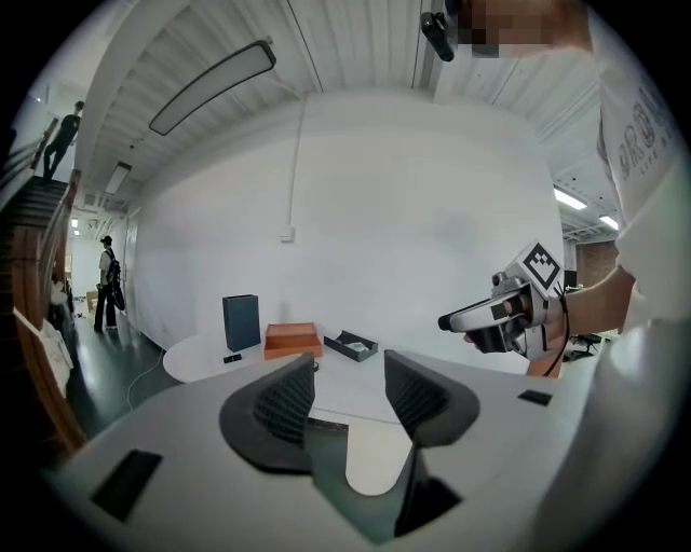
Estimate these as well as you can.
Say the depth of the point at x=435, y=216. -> 775mm
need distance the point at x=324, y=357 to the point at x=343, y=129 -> 1327mm
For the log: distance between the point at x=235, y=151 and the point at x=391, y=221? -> 1407mm
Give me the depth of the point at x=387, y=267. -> 825mm
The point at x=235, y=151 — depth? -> 1015mm
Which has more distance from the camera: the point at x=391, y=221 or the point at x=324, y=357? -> the point at x=391, y=221
